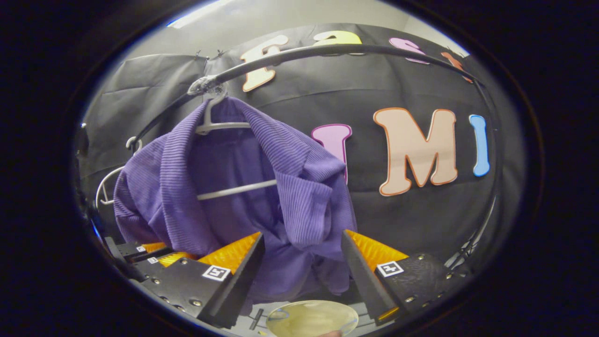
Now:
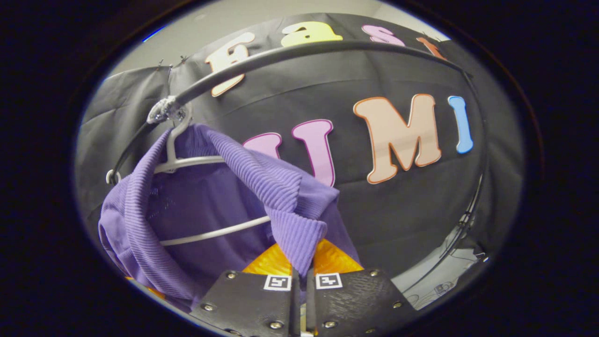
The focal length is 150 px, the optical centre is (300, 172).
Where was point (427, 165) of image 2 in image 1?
[442, 184]
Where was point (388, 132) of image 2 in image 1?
[405, 143]
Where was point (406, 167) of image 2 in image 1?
[420, 183]
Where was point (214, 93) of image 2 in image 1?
[245, 88]
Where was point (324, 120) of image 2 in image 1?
[344, 125]
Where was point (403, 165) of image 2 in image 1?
[417, 181]
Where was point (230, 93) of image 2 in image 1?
[259, 90]
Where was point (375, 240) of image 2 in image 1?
hidden
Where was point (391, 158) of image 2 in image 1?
[406, 172]
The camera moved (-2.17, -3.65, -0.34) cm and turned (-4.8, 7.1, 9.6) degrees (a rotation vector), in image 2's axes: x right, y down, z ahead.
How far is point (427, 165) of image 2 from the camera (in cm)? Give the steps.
In image 1: (442, 184)
Lens distortion: too large to triangulate
Depth: about 41.3 cm
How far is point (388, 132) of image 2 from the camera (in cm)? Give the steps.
In image 1: (405, 143)
Lens distortion: too large to triangulate
Depth: about 38.8 cm
